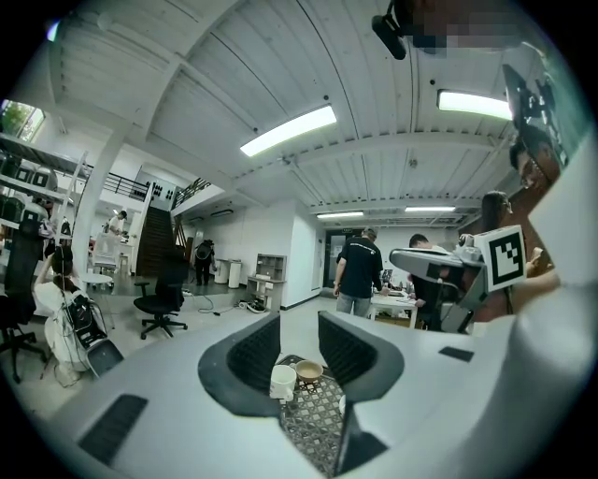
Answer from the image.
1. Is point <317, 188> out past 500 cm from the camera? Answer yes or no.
No.
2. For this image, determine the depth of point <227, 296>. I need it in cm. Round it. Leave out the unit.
296
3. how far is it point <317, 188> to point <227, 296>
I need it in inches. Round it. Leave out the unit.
129
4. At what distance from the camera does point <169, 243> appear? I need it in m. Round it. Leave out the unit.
4.71
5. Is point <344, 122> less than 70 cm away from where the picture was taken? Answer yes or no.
No.
